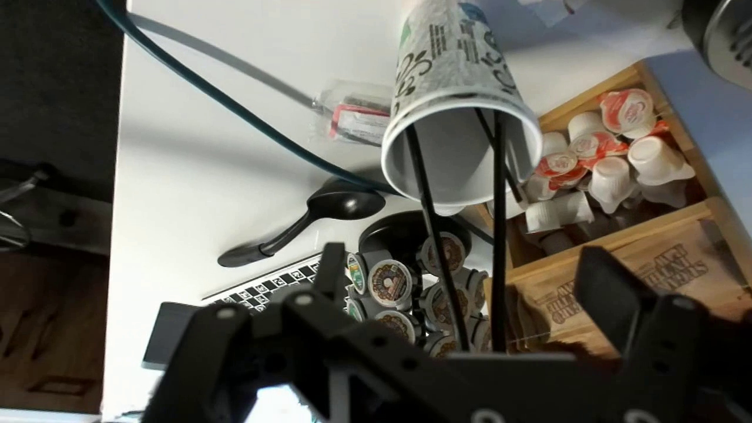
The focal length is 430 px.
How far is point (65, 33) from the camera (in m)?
1.262
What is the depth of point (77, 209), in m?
2.057
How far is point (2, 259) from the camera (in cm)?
216.2
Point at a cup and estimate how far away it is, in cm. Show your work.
Position in the image: (447, 86)
Edge pixels: (393, 95), (537, 120)
Span in the image = √((537 - 393)² + (120 - 95)²) = 146 px
Physical span ≈ 8.0 cm
Distance = focal length × physical span / span in the image = 430 × 8.0 / 146 = 23.6 cm
